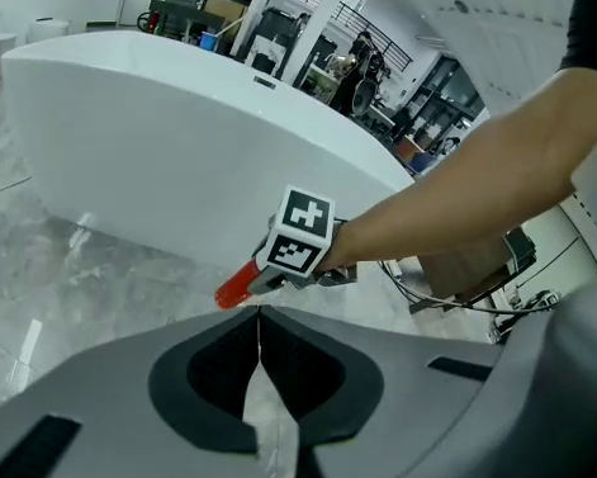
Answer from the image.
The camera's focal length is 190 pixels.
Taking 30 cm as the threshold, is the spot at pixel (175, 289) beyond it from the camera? Yes.
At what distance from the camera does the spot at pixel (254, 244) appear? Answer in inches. 24 in.
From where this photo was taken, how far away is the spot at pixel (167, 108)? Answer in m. 0.23 m.
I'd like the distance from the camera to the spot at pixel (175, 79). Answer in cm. 21 cm.
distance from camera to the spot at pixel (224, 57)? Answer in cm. 58 cm.
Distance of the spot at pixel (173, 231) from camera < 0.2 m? No.
